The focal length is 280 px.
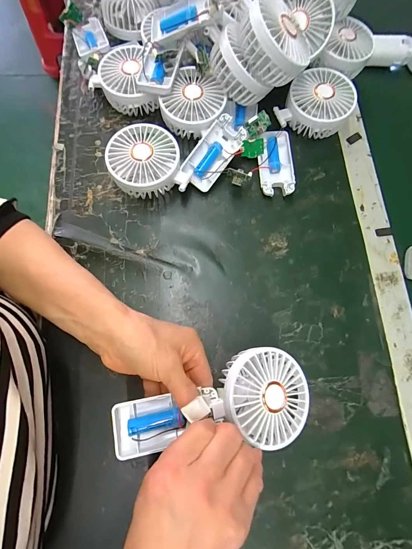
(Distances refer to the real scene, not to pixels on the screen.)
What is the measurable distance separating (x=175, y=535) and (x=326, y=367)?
0.222 metres

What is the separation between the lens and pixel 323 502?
0.939 feet

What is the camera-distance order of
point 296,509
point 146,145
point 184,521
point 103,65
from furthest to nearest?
point 103,65, point 146,145, point 296,509, point 184,521

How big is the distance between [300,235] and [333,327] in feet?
0.393

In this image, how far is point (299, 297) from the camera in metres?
0.340

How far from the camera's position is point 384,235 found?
364 mm

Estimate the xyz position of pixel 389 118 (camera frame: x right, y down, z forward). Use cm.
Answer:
(33.6, -28.5, 51.7)

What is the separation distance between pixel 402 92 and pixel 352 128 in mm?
190

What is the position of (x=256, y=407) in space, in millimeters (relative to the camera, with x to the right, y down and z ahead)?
(45, 118, 252)

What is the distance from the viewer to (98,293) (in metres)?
0.246

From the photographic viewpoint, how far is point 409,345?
328 millimetres

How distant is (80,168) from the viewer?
0.379 metres

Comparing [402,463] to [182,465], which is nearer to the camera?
[182,465]

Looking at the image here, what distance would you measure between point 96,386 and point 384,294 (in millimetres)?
351

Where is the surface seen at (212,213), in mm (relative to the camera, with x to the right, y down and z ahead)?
(9, -78, 365)

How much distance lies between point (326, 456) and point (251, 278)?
205mm

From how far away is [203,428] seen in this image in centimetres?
20.9

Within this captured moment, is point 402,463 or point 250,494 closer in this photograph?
point 250,494

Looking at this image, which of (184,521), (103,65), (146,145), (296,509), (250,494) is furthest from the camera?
(103,65)

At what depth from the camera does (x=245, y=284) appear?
1.126ft

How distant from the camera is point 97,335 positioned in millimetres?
236

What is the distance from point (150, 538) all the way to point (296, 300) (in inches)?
10.06
